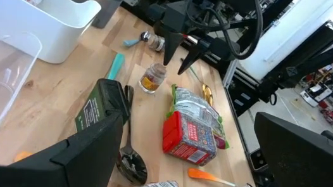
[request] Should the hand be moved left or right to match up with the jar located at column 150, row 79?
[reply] Left
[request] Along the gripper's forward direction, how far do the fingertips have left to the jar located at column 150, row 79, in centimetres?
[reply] 29.7 cm
